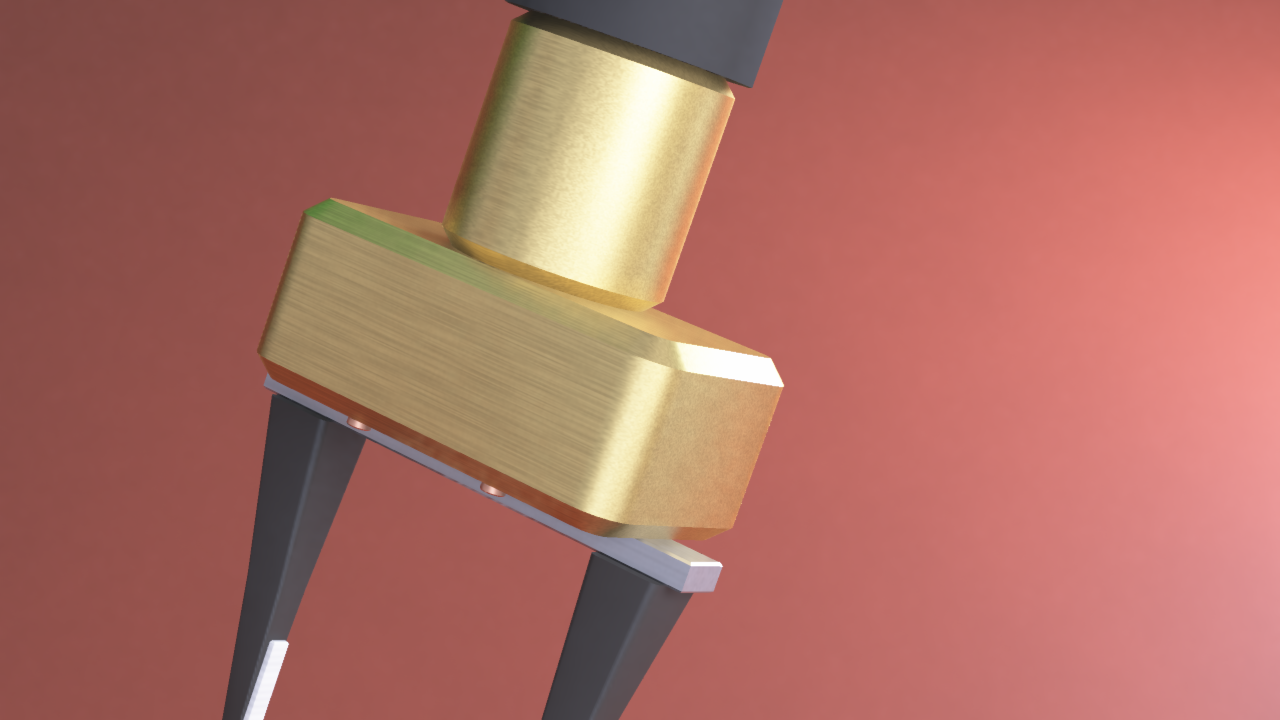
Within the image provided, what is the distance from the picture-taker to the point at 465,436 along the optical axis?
40.5 centimetres

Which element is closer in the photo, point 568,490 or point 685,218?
point 568,490

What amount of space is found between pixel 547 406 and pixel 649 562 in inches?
1.38

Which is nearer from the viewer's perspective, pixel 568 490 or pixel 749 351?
pixel 568 490

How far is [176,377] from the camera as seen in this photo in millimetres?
1063

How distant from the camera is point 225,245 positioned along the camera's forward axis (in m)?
1.152

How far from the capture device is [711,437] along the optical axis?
407 mm

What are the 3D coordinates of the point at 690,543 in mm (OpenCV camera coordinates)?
(23, 84, 1027)

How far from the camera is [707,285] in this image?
1.191 metres

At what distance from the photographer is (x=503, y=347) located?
40.2 cm

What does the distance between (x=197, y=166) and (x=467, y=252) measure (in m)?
0.819

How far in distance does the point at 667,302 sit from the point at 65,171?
32.7cm

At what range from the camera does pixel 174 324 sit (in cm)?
109.4

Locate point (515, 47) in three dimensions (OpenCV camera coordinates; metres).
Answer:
(-0.023, -0.058, 0.413)

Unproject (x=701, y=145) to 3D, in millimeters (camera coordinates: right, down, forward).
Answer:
(11, -40, 415)

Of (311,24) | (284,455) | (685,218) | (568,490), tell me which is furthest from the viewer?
(311,24)

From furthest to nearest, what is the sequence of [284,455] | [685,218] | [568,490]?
[284,455], [685,218], [568,490]

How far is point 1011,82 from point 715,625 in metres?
0.563

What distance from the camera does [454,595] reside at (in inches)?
38.42

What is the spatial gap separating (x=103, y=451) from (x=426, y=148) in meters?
0.314

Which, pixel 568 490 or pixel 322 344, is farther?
pixel 322 344

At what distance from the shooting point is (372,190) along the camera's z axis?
1.213m

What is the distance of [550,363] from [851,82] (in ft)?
3.339
